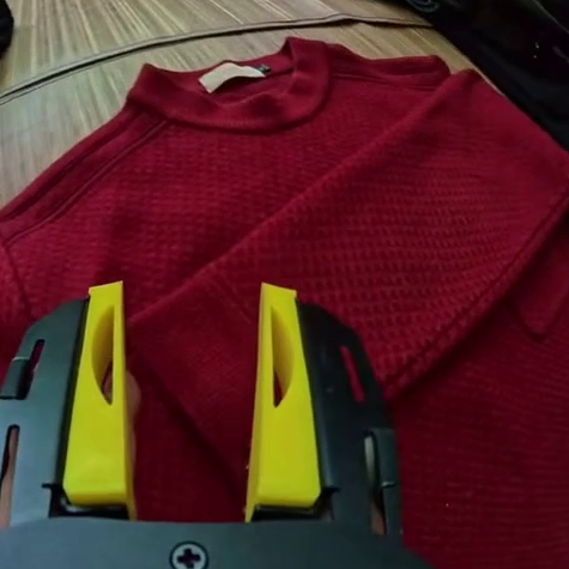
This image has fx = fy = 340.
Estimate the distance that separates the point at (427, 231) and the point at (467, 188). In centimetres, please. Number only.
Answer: 7.4
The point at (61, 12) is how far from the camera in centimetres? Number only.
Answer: 34.9
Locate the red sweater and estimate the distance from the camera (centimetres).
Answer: (353, 215), 22.2 centimetres
